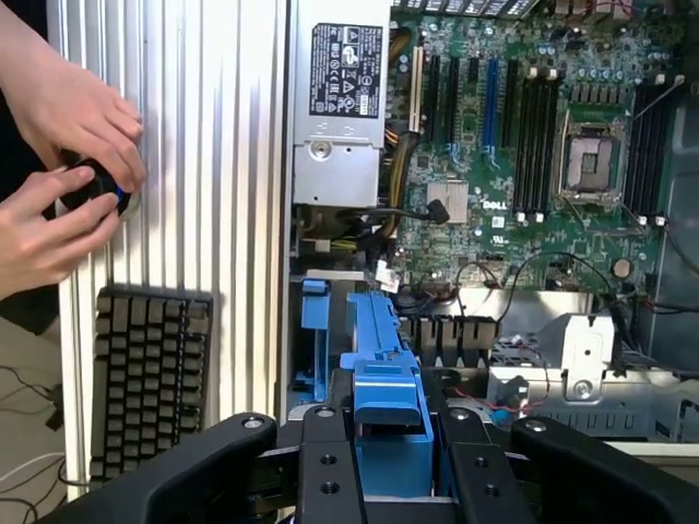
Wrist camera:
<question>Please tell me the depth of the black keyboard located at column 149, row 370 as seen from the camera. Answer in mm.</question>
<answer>473</answer>
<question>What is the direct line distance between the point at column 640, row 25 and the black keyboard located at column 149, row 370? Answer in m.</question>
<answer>0.650</answer>
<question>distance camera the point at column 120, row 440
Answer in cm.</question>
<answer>48.5</answer>
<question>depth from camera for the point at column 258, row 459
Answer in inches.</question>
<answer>3.8</answer>
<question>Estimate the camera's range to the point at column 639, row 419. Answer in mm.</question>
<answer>422</answer>
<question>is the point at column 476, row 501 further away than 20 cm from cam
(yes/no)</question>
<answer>No</answer>
